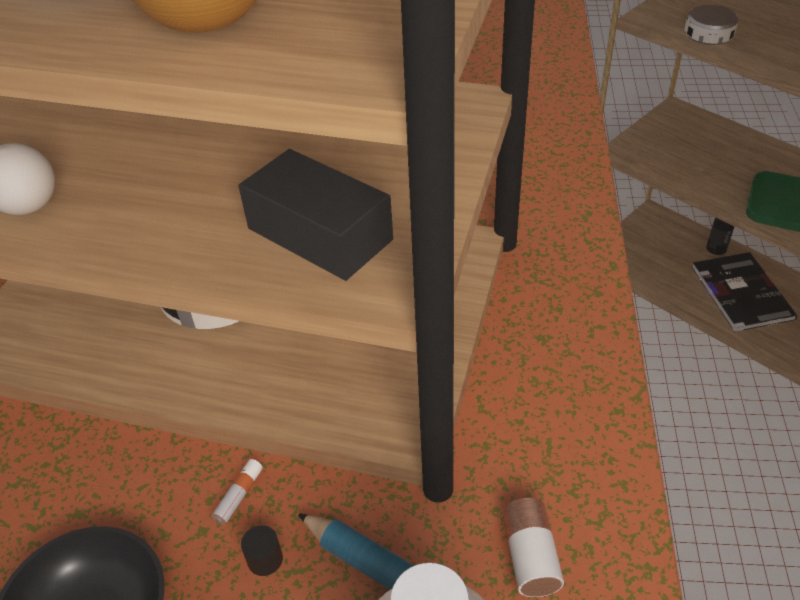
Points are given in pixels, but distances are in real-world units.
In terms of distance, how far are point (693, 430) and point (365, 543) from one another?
4.197 ft

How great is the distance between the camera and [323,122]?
348mm

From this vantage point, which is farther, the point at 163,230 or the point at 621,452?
the point at 621,452

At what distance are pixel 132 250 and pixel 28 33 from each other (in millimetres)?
133

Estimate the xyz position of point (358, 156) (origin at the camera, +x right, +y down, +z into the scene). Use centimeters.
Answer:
(-2.7, -9.2, 53.5)

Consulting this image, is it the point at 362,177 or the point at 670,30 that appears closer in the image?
the point at 362,177

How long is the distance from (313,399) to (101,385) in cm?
15.1

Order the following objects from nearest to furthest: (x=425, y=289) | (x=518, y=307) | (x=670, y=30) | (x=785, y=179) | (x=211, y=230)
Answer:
(x=425, y=289) → (x=211, y=230) → (x=518, y=307) → (x=670, y=30) → (x=785, y=179)

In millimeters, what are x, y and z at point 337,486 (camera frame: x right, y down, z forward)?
(-40, 120, 536)

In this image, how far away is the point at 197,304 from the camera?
1.511ft

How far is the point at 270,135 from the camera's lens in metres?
0.56

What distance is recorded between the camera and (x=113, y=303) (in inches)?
25.14

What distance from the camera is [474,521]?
1.689 ft

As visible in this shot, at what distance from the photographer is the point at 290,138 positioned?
1.813ft

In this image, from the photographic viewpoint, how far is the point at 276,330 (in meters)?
0.61

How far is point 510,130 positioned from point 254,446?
285 mm

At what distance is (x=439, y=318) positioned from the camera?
0.40m
